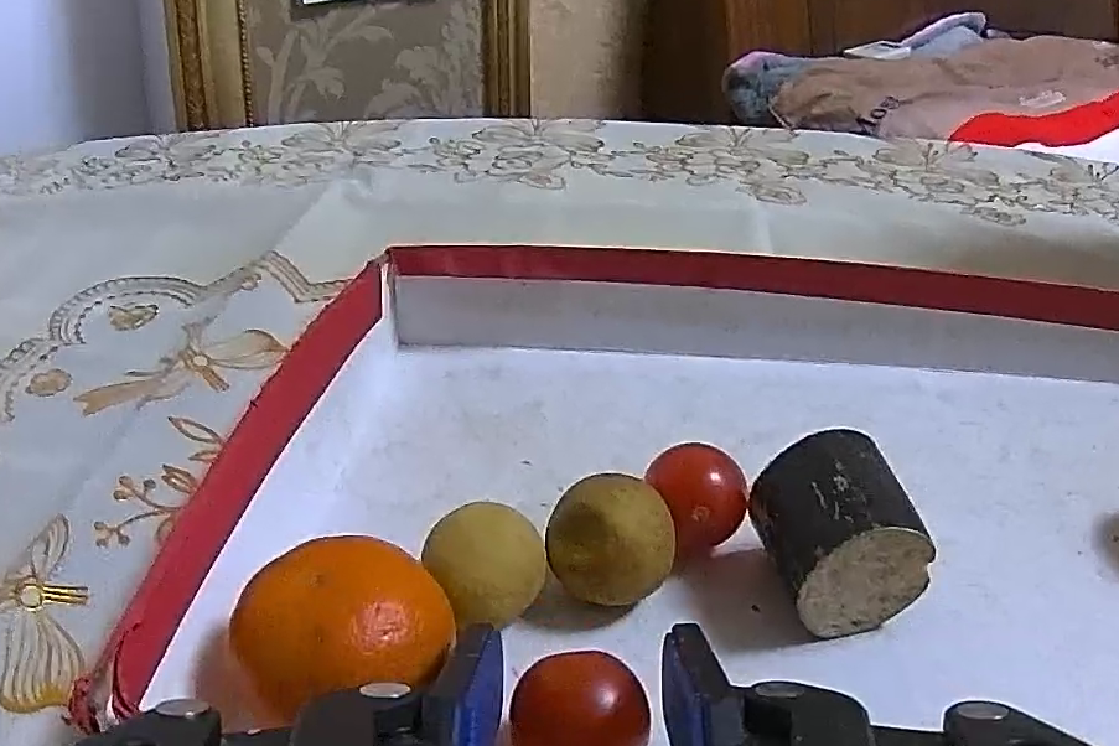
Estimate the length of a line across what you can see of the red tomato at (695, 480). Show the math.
Actual span ≈ 2.4 cm
Edges: (681, 446), (722, 541)
Span in pixels = √((722 − 681)² + (541 − 446)²) = 103 px
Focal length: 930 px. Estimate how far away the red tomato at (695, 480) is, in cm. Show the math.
Depth = focal length × actual span ÷ span in pixels = 930 × 2.4 ÷ 103 = 21.7 cm
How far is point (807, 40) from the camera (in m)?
1.20
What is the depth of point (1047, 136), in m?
1.03
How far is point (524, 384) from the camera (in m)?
0.29
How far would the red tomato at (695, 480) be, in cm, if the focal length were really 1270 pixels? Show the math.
Depth = focal length × actual span ÷ span in pixels = 1270 × 2.4 ÷ 103 = 29.6 cm
